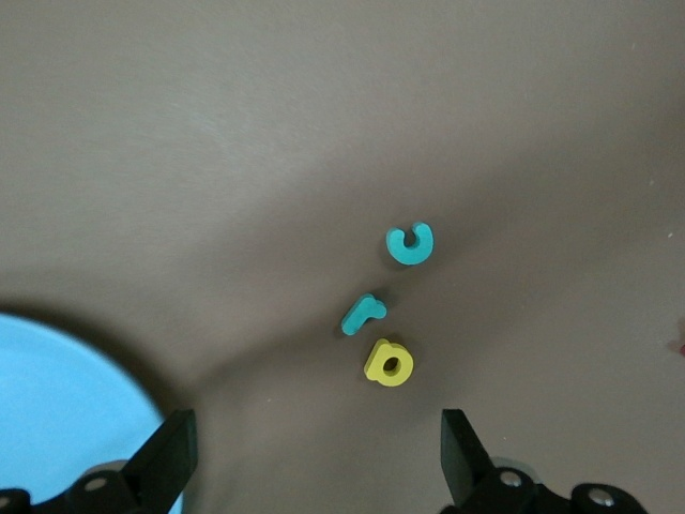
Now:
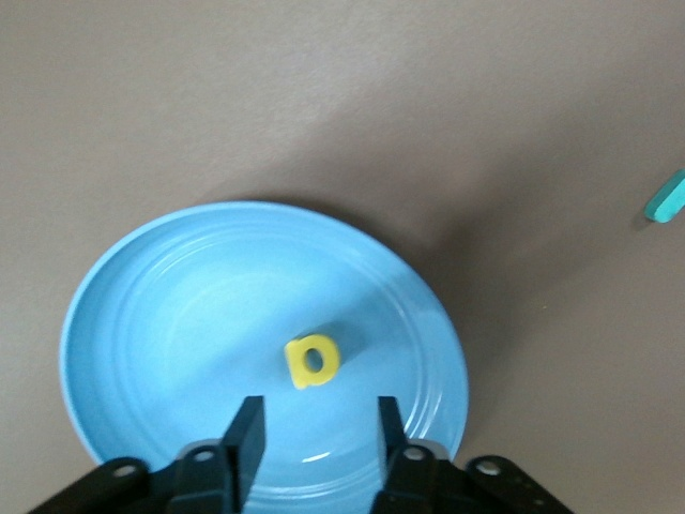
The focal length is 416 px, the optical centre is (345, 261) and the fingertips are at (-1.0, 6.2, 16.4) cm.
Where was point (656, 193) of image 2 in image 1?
[348, 311]
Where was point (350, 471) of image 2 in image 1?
out of view
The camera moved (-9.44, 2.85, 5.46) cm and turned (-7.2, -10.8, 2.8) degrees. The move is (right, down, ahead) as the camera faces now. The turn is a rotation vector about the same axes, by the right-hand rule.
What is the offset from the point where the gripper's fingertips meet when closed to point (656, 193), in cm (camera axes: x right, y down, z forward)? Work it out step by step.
Same point in image 1: (348, 311)
Lens distortion: small
Without the rotation = (348, 311) rotated by (7.2, 10.8, -2.8) degrees = (428, 257)
Shift in x = 428 - 656 = -228 px
Pixels from centre = 428 - 345 = 83 px
Depth = (focal length * move right - pixels from centre * move ahead) / shift = (416 * (-9.44) - 83 * 5.46) / (-228) = (-3927.04 - 453.18) / (-228) = -4380.22 / (-228) = 19.2 cm
Right of the camera: about 14.5 cm
Down from the camera: about -3.2 cm
From the fingertips = (right, down, depth) - fingertips = (14.5, -3.2, 19.2) - (-1.0, 6.2, 16.4) = (15.5, -9.4, 2.8) cm
If I closed now, would that point be between the fingertips? no
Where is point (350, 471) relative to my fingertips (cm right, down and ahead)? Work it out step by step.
Same point in image 1: out of view, so can't triangulate
Estimated depth: about 22.9 cm
Right of the camera = (x - centre x) * depth / focal length = (350 - 345) * 22.9 / 416 = 0.3 cm
Down from the camera = (y - centre y) * depth / focal length = (471 - 261) * 22.9 / 416 = 11.6 cm
From the fingertips = (right, down, depth) - fingertips = (0.3, 11.6, 22.9) - (-1.0, 6.2, 16.4) = (1.3, 5.4, 6.5) cm
If I closed now, would that point be between the fingertips? no
